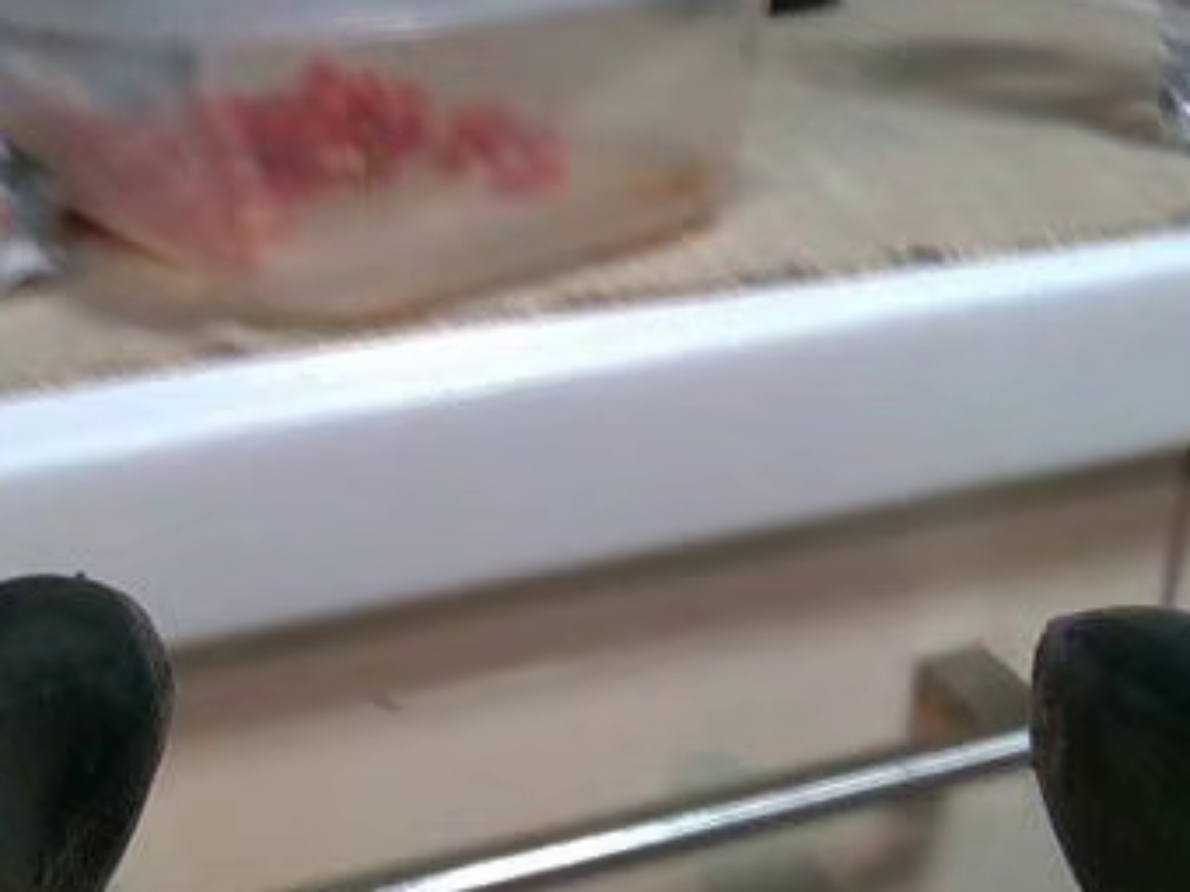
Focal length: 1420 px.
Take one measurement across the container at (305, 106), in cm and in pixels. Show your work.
Real size ≈ 14.3 cm
Opposite edges: (8, 133), (747, 68)
Size in pixels = sqrt((747 - 8)^2 + (133 - 68)^2) = 742 px
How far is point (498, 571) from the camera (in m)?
0.225
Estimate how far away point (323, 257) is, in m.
0.222
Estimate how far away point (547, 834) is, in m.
0.249
